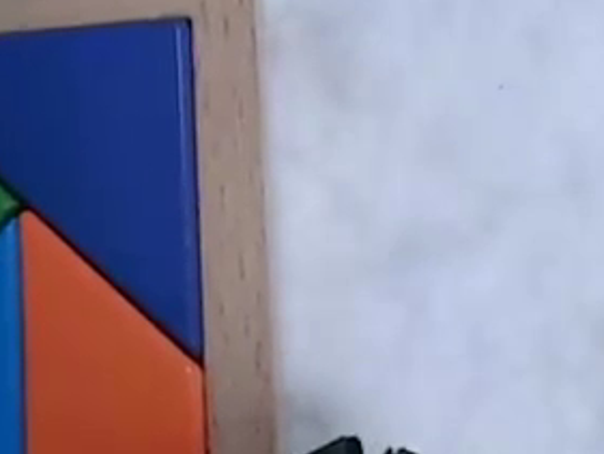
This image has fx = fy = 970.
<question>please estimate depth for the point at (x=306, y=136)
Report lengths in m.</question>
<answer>0.148 m or so.</answer>
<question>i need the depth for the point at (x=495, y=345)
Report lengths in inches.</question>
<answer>I'd say 5.5 in.</answer>
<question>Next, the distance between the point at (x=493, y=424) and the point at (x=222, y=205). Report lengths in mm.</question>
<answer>Estimated: 50 mm.</answer>
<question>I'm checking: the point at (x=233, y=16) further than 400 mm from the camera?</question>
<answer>Nope.</answer>
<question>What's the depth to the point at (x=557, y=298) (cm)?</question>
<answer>Looks like 13.9 cm.</answer>
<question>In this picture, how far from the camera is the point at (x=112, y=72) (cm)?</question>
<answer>Depth: 14.4 cm.</answer>
